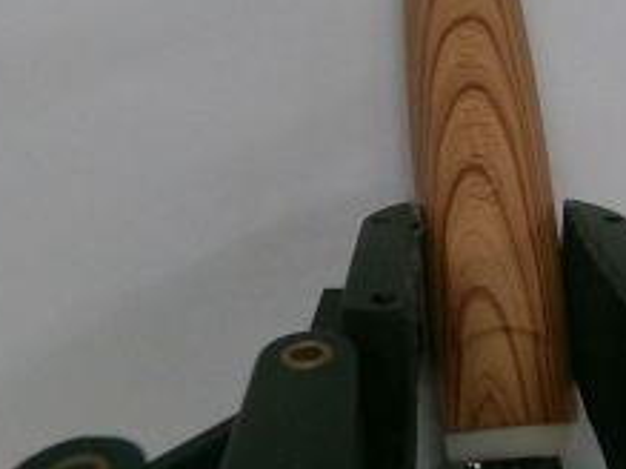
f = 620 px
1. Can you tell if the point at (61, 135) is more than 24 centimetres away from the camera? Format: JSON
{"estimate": false}
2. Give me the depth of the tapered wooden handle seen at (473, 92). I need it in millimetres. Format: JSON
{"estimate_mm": 96}
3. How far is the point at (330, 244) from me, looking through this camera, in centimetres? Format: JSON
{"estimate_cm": 11.8}
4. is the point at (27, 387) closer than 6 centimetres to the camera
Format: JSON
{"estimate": false}
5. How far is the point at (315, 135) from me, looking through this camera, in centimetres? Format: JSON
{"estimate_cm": 12.4}
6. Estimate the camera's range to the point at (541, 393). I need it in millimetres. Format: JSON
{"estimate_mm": 81}
